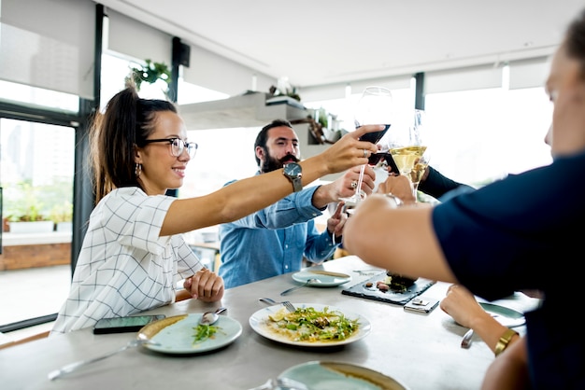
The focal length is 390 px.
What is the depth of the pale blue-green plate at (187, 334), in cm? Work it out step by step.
Edge pixels: (146, 336), (242, 330)
True size parallel to the image plane ≈ 22.6 cm
Apparent size = sqrt((242 - 146)^2 + (336 - 330)^2) = 96 px
Distance = focal length * true size / apparent size = 390 * 22.6 / 96 = 91.8 cm
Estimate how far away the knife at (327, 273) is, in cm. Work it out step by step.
Edge pixels: (309, 270), (350, 276)
True size parallel to the image plane ≈ 17.3 cm
Apparent size = sqrt((350 - 309)^2 + (276 - 270)^2) = 41 px
Distance = focal length * true size / apparent size = 390 * 17.3 / 41 = 164.6 cm
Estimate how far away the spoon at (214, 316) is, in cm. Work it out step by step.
Edge pixels: (200, 317), (227, 309)
True size parallel to the image plane ≈ 7.1 cm
Apparent size = sqrt((227 - 200)^2 + (317 - 309)^2) = 28 px
Distance = focal length * true size / apparent size = 390 * 7.1 / 28 = 98.9 cm
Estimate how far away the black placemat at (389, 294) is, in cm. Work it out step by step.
Edge pixels: (341, 292), (433, 282)
True size parallel to the image plane ≈ 33.3 cm
Apparent size = sqrt((433 - 341)^2 + (292 - 282)^2) = 93 px
Distance = focal length * true size / apparent size = 390 * 33.3 / 93 = 139.6 cm
